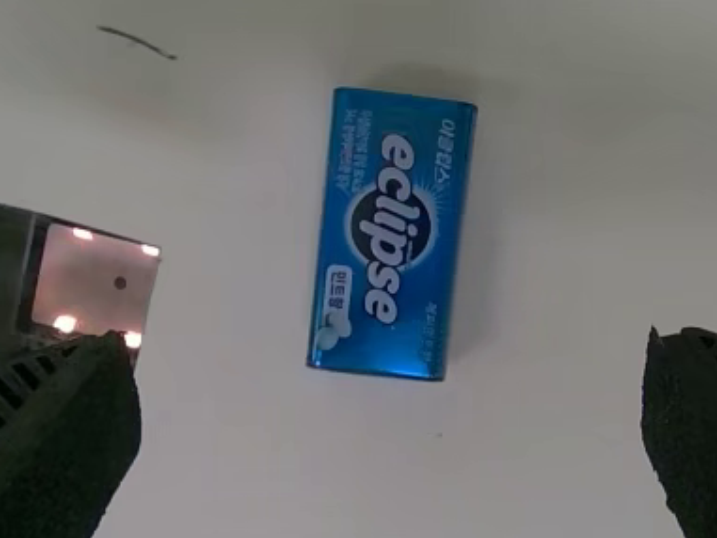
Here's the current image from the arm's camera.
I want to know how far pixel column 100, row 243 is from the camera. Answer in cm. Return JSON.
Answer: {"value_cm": 22.7}
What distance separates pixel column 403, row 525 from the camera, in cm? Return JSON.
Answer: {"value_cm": 22.6}
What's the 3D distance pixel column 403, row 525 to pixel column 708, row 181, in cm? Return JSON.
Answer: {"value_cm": 13.9}
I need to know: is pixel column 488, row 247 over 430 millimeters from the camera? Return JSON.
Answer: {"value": false}
